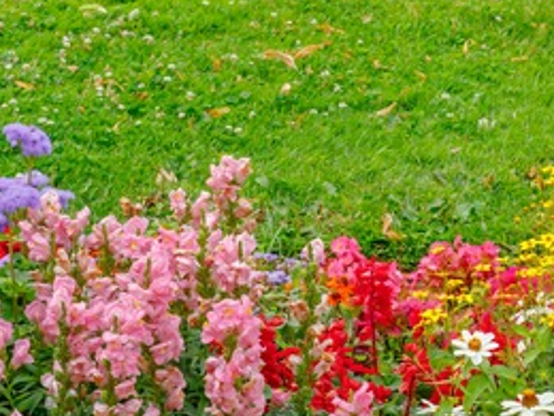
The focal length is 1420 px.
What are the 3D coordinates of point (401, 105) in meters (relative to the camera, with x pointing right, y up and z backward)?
(0.50, 0.41, -5.85)

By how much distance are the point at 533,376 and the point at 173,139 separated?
7.93ft

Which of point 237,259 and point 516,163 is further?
point 516,163

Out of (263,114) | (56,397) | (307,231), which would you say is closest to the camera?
(56,397)

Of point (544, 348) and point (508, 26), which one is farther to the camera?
point (508, 26)

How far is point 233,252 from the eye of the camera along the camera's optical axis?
9.79 feet

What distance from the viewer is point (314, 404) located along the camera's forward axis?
3014 millimetres

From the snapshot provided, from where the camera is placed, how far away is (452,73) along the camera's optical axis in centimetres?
608

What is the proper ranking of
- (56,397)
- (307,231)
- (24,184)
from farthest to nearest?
1. (307,231)
2. (24,184)
3. (56,397)

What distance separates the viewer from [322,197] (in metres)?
5.05

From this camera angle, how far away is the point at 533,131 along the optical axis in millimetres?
5577

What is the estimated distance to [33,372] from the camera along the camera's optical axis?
3.12 metres

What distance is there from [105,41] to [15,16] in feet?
1.59

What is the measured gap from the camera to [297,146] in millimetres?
5431

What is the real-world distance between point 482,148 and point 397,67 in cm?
82

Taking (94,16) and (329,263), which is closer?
(329,263)

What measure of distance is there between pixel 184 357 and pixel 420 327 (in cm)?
63

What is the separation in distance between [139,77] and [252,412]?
10.8 feet

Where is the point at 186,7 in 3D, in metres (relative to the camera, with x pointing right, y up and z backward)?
(-0.42, 0.92, -6.60)

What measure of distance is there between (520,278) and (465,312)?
20cm

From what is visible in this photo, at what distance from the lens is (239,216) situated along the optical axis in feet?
11.0

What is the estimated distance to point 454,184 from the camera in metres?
5.15

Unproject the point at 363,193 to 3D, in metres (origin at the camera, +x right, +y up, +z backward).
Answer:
(0.30, 0.05, -5.08)
